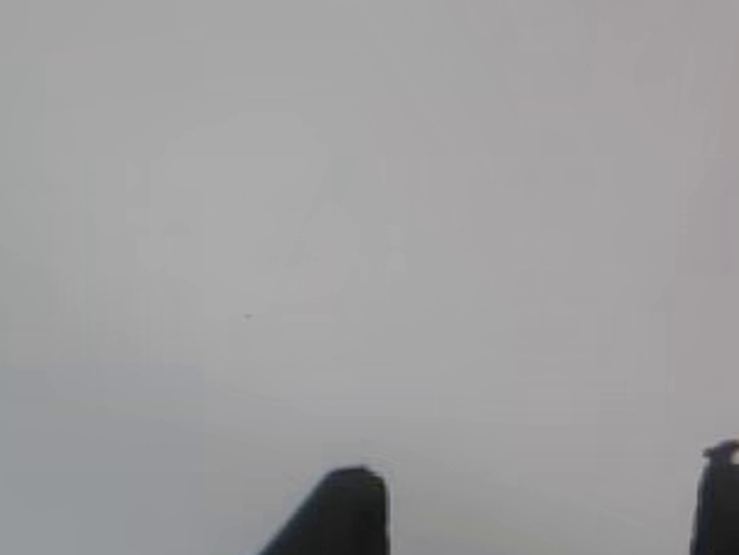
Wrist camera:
**Question:** Find the distance between the spot at <67, 111> and the camera.
**Answer:** 33.5 cm

**Question:** Depth estimate for the spot at <538, 401>, please.
**Answer:** 32.4 cm

**Question:** Give me the range from the camera to the spot at <236, 234>.
**Answer:** 33.1 cm

**Question:** Tell me the distance from the viewpoint to the spot at <143, 521>.
**Answer:** 32.3 cm

**Question:** Distance from the spot at <236, 234> to the spot at <538, 401>?
**Answer:** 9.3 cm

